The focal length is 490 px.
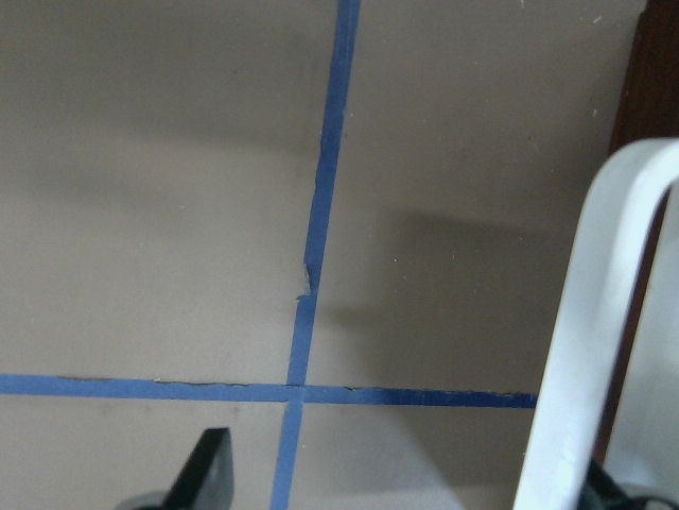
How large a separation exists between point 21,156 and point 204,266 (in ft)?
0.291

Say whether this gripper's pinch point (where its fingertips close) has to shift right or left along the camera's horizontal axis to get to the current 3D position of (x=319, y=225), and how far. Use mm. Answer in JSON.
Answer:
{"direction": "left", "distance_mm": 24}

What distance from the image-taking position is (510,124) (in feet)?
0.859

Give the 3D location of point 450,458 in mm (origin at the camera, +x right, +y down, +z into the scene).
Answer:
(64, 125, 298)

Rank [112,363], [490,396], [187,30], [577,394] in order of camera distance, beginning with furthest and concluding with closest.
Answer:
[490,396] → [112,363] → [187,30] → [577,394]

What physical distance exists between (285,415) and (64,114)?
18.0 cm

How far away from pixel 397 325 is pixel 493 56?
0.490ft

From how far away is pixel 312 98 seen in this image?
0.764ft

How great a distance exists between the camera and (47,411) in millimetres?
231

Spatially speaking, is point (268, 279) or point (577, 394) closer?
point (577, 394)

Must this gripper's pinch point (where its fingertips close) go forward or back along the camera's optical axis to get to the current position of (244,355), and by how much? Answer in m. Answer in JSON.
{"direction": "forward", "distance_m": 0.091}

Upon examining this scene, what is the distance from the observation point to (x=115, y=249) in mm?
224

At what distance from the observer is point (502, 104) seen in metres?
0.258

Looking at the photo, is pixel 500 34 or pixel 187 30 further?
pixel 500 34

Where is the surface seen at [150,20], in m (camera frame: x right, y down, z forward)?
(-0.084, -0.099, 0.209)

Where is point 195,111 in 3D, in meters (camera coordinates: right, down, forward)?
(-0.068, -0.063, 0.221)

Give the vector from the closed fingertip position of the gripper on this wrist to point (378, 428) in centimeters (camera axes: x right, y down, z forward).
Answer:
(0.8, 4.1, 12.1)

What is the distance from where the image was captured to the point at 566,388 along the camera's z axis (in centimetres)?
13.4

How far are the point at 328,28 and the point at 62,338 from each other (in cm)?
18.9

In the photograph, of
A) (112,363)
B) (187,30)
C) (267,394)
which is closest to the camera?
(187,30)

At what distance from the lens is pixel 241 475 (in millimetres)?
264

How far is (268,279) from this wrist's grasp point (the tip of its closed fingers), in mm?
110

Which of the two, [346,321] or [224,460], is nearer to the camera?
[224,460]

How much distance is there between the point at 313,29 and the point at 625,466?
0.218 m

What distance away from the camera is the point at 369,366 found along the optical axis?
27.1 centimetres

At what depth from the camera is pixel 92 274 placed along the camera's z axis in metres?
0.224

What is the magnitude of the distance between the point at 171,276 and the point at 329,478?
0.146 metres
